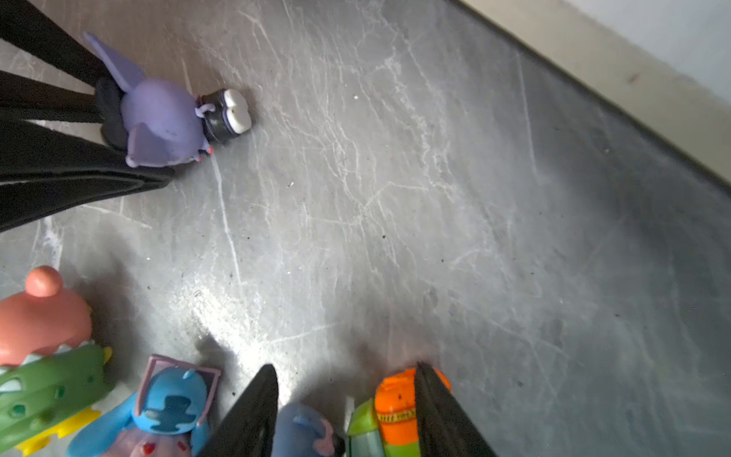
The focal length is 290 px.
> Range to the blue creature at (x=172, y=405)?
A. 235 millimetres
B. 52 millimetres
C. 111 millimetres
C
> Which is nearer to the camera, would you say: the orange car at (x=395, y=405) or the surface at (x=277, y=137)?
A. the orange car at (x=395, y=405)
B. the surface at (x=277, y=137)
A
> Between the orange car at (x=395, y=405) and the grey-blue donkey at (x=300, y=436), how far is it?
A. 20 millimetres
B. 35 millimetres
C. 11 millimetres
B
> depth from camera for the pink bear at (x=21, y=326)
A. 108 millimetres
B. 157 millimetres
A
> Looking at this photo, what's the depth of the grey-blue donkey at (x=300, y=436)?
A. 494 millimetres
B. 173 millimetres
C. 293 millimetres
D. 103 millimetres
D
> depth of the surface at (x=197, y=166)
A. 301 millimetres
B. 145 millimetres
B
